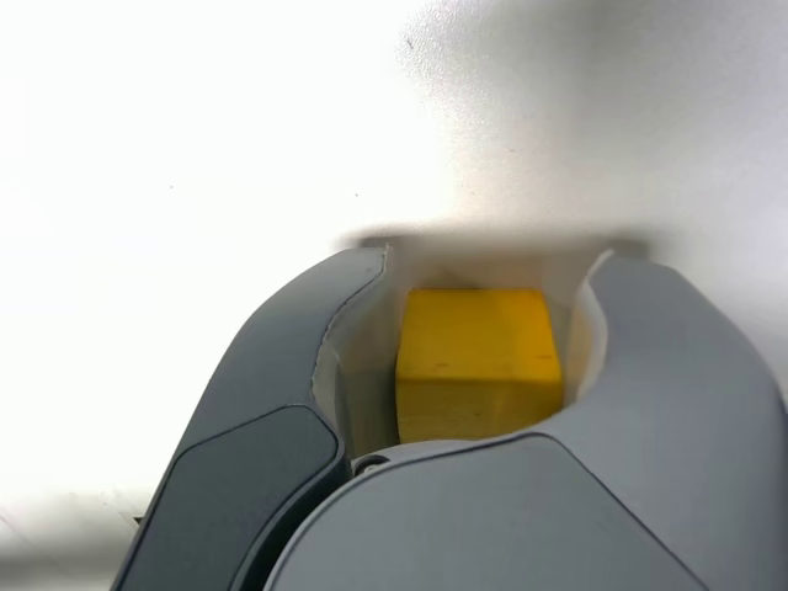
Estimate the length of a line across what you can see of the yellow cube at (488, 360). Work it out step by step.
Physical size ≈ 3.9 cm
Edges: (397, 366), (558, 356)
Size in pixels = √((558 - 397)² + (366 - 356)²) = 161 px
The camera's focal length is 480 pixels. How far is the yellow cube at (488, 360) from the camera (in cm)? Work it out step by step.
Depth = focal length · physical size / size in pixels = 480 · 3.9 / 161 = 11.6 cm
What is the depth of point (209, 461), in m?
0.068
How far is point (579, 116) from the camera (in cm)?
11.5
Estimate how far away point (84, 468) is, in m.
0.223
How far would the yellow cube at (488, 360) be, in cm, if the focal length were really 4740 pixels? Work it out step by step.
Depth = focal length · physical size / size in pixels = 4740 · 3.9 / 161 = 114.8 cm
